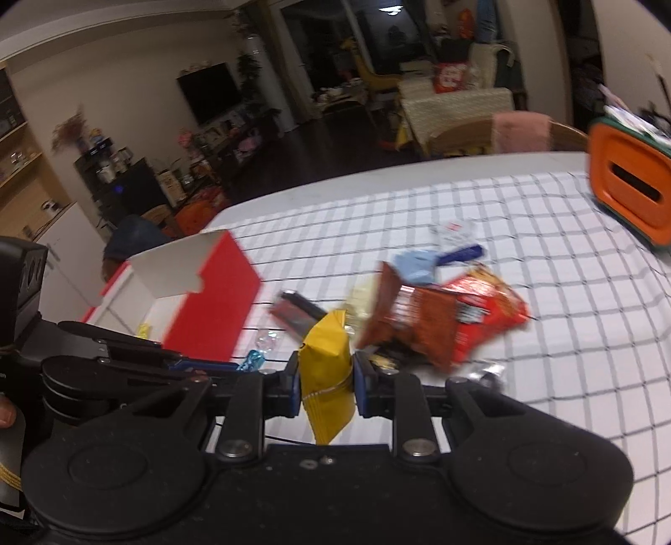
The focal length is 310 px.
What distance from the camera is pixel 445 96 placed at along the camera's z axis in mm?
1555

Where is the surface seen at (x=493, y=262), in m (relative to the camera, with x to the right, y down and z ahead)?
(0.203, -0.028, 0.351)

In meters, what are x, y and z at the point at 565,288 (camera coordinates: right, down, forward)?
(0.268, 0.004, 0.283)

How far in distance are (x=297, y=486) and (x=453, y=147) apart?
0.81 meters

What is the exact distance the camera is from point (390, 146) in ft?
7.97

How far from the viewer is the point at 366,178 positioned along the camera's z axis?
2.059 ft

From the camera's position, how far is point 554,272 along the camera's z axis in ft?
1.00

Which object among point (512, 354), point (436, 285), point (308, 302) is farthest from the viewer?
point (308, 302)

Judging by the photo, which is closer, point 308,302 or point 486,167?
point 308,302

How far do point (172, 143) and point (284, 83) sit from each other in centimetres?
233.0

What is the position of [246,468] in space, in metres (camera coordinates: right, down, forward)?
(-0.016, 0.035, 0.051)

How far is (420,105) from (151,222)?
1606mm

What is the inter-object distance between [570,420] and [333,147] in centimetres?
326.7

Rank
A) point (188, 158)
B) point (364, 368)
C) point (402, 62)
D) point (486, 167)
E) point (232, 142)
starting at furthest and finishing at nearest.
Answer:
point (402, 62) → point (232, 142) → point (188, 158) → point (486, 167) → point (364, 368)

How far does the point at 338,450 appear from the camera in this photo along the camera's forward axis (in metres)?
0.06

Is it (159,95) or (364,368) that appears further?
(159,95)

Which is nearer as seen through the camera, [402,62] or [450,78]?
[450,78]

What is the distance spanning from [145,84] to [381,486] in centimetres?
355.5

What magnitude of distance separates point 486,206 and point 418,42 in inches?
182.06

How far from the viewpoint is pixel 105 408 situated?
110 millimetres

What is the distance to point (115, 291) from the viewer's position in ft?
1.55

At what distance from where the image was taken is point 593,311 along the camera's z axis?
9.74 inches

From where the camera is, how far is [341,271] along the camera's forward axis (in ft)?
1.44
